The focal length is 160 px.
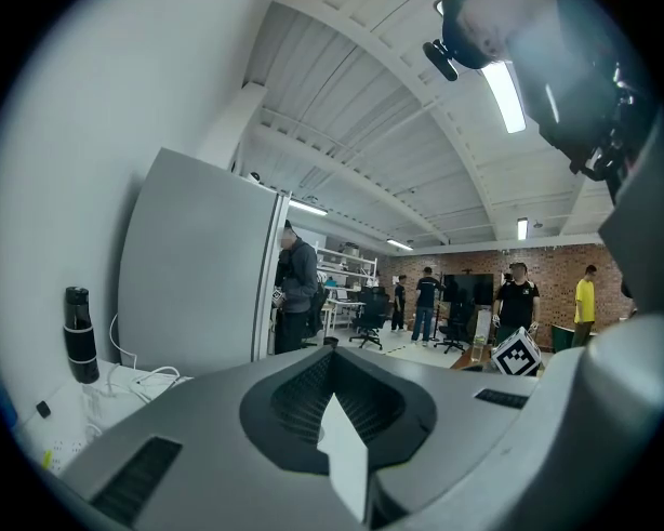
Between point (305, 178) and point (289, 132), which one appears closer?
point (289, 132)

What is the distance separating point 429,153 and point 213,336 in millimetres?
2708

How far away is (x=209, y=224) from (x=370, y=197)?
3.110m

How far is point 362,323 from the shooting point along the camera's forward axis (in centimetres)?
305.7

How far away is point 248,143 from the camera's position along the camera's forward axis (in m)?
1.564

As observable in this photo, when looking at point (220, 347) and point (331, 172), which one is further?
point (331, 172)

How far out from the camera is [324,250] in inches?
146.77

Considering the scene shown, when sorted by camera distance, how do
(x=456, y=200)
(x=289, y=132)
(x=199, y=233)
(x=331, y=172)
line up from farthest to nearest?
1. (x=456, y=200)
2. (x=331, y=172)
3. (x=289, y=132)
4. (x=199, y=233)

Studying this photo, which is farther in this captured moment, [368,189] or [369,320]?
[369,320]

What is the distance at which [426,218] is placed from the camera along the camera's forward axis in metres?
3.502

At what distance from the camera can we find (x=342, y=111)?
4.570ft

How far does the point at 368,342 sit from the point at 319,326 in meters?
1.453

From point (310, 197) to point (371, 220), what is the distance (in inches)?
77.30

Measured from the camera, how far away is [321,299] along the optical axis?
222.7cm

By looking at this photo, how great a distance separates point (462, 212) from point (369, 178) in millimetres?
2155

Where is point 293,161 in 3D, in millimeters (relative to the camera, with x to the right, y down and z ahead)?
(-623, -1674, 2349)

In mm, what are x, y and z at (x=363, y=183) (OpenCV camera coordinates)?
(515, -1336, 2465)

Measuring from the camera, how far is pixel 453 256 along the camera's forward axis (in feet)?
13.174

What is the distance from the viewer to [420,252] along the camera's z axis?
4648mm

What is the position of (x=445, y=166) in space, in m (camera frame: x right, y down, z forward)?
(1.593, -1.405, 1.825)

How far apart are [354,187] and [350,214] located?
3.901 feet

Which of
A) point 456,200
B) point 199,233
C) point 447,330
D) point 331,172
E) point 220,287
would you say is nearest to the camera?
point 199,233

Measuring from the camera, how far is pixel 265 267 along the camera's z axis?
626 mm
